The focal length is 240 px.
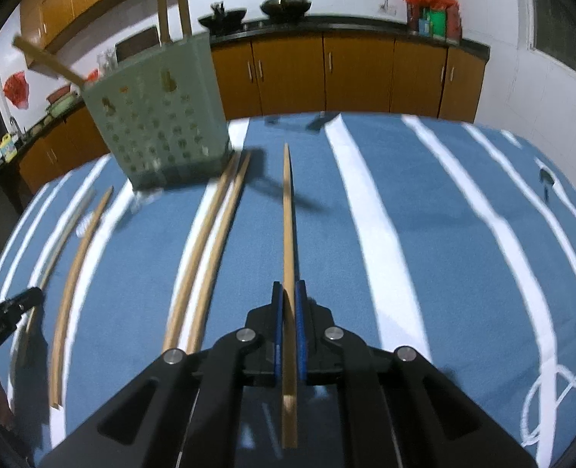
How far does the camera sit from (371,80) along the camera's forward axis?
1112 millimetres

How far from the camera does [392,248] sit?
160 mm

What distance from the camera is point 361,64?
3.410 ft

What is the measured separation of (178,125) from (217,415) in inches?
8.67

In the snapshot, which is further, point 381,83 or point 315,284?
point 381,83

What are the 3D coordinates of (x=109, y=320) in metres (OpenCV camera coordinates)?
(-0.141, 0.069, 0.137)

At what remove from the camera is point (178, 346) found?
12.6 cm

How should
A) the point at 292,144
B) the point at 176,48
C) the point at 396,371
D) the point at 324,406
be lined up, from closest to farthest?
the point at 396,371
the point at 324,406
the point at 176,48
the point at 292,144

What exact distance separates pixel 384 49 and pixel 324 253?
1.424 metres

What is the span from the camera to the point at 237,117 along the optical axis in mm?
1301

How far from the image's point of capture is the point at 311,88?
46.23 inches

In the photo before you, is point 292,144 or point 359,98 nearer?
point 292,144

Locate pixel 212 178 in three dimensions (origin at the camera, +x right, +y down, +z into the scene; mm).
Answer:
(-80, -58, 235)

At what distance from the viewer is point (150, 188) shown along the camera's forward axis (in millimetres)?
239

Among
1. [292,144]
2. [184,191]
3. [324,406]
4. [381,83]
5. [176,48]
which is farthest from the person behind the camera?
[381,83]

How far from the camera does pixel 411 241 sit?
16.2 centimetres

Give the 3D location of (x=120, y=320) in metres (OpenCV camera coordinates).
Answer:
(-0.128, 0.067, 0.137)

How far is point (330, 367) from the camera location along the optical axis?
63 millimetres

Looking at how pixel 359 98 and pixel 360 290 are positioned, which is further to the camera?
pixel 359 98

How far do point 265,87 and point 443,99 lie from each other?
1185 millimetres

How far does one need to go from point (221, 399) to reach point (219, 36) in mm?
1599

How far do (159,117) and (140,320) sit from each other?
174mm

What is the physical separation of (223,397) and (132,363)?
0.122m
